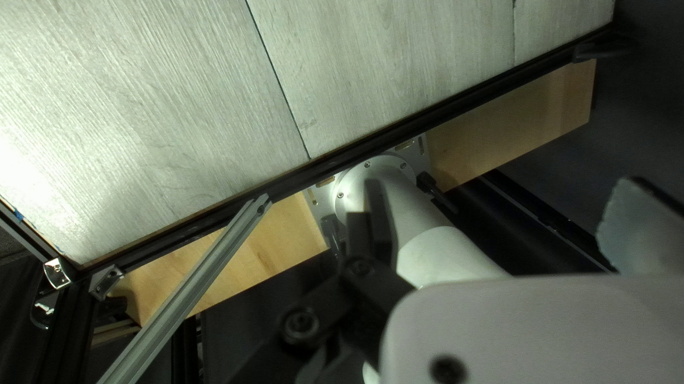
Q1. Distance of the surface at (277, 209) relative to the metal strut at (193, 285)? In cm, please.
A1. 15.7 cm

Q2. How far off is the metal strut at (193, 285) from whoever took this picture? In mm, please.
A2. 392 mm

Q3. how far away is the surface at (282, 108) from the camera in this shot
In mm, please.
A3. 443 mm

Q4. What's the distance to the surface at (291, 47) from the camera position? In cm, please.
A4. 41.1 cm

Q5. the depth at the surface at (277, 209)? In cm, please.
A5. 51.6 cm

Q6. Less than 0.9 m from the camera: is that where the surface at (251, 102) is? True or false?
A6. true

